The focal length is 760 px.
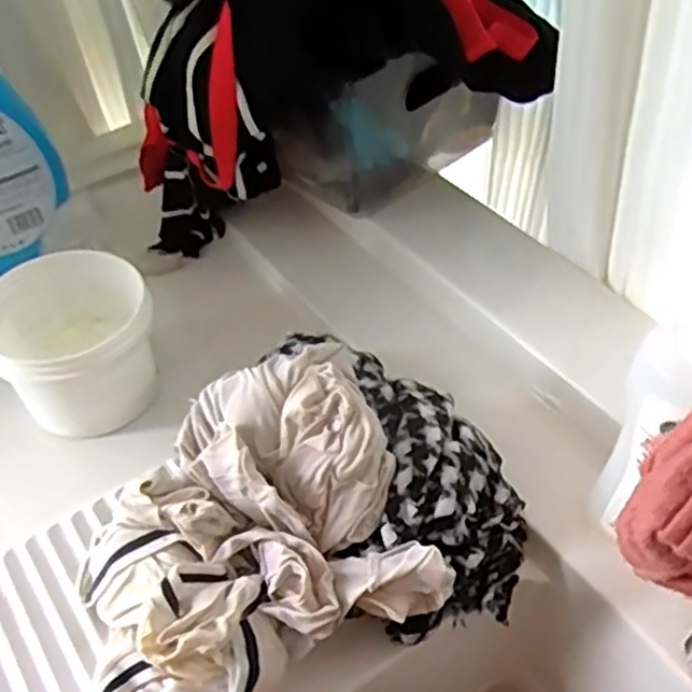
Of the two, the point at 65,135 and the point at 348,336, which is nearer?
the point at 348,336

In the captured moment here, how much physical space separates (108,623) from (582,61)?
46.1 cm

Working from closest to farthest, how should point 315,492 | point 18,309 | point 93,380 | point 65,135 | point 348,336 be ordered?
point 315,492 < point 93,380 < point 18,309 < point 348,336 < point 65,135

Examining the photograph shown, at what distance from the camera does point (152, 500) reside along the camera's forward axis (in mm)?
460

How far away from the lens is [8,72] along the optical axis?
0.832 m

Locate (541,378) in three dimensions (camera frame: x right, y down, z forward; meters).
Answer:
(0.156, 0.026, 0.597)

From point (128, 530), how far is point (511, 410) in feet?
1.018

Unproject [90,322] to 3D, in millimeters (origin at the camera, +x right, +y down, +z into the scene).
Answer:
(-213, -19, 636)

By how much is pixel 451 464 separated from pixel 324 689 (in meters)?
0.159

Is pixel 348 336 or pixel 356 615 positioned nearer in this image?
pixel 356 615

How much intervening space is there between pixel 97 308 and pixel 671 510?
0.494 m

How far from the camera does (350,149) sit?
62.4cm

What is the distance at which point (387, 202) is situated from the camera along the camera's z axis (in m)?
0.688

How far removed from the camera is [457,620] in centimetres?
47.6

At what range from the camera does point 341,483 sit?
0.439 m

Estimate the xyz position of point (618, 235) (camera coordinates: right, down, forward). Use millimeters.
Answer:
(206, -83, 572)

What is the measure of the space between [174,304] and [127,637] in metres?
0.340

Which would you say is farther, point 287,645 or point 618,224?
point 618,224

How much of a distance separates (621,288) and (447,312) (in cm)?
14.0

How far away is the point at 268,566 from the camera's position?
43.6cm

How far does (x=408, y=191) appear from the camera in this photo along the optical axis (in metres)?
0.697

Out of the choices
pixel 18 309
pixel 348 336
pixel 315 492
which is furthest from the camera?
pixel 348 336

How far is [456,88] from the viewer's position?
679mm
